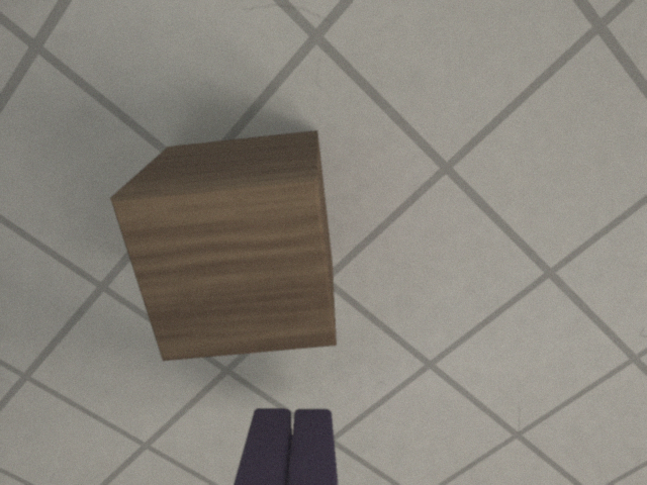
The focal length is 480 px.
i need the depth for the block at (x=233, y=246)
(1) 41 millimetres
(2) 87 millimetres
(2)
I'm trying to tell which is farther from the camera, the spot at (x=240, y=423) or the spot at (x=191, y=1).
(1) the spot at (x=191, y=1)
(2) the spot at (x=240, y=423)
(2)
How far from the camera would you say the spot at (x=2, y=224) is?
(1) 75 millimetres
(2) 124 millimetres
(3) 45 millimetres
(2)
How far back from the lens is the spot at (x=506, y=174)?
(1) 60 millimetres
(2) 119 millimetres
(2)
